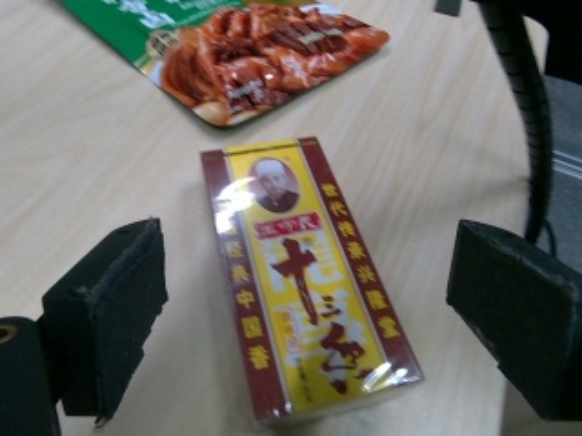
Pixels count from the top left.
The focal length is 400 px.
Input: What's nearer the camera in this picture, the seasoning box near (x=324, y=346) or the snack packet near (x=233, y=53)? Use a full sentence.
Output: Comparing the seasoning box near (x=324, y=346) with the snack packet near (x=233, y=53), the nearer to the camera is the seasoning box.
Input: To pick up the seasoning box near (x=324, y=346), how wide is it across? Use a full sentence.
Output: A grasp on the seasoning box near (x=324, y=346) requires a jaw opening of about 5.6 cm.
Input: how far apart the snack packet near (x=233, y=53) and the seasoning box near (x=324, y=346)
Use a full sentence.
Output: The 3D distance between the snack packet near (x=233, y=53) and the seasoning box near (x=324, y=346) comes to 19.7 cm.
